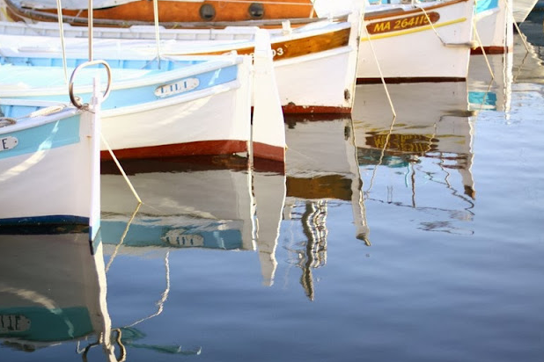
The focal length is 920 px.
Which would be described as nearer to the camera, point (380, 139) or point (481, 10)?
point (380, 139)

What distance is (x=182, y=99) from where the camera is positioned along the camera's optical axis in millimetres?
11804

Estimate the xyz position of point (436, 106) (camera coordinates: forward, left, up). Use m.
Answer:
(16.82, -2.99, 1.35)

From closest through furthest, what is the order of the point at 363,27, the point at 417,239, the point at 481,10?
1. the point at 417,239
2. the point at 363,27
3. the point at 481,10

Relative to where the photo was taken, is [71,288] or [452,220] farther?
[452,220]

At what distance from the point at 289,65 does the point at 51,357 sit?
9.32 meters

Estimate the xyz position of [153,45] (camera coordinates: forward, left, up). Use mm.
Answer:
(15015, 1925, 2211)

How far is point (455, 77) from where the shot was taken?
63.0 feet

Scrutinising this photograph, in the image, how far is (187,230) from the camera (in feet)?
32.0

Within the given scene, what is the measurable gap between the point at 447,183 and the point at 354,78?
4394mm

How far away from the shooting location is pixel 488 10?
22.7 meters

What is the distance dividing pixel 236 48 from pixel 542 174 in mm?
5336

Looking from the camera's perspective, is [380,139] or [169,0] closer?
[380,139]

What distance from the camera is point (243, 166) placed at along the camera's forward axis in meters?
12.3

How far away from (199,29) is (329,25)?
9.25 feet

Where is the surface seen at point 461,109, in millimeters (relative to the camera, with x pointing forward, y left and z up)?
(16535, -3396, 1284)

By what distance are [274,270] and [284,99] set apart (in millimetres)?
7479

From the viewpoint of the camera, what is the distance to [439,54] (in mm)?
19036

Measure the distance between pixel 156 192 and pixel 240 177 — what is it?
124 cm

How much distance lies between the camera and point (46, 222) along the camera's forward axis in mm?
9607

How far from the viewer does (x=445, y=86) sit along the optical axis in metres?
18.9

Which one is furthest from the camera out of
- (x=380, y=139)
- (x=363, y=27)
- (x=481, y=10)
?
(x=481, y=10)

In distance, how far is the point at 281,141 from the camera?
12.3 metres
